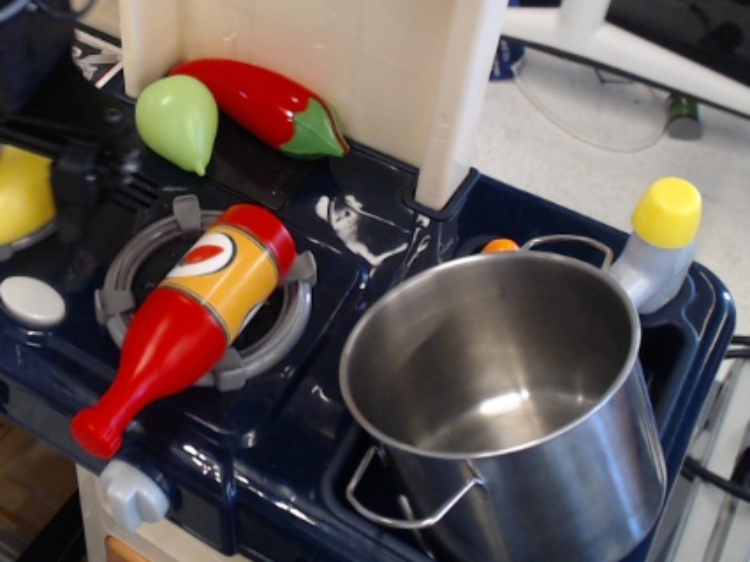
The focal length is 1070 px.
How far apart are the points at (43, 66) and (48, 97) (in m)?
0.014
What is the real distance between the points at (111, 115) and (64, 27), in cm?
4.3
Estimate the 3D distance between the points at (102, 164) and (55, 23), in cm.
5.2
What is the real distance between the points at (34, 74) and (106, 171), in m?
0.042
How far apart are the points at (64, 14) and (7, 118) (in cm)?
4.3
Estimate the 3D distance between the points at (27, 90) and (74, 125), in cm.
2.3
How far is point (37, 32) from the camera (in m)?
0.366
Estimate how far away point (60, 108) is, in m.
0.365
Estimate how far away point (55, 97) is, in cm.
36.9
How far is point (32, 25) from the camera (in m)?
0.361
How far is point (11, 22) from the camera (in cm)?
34.7
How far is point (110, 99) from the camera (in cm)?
36.7
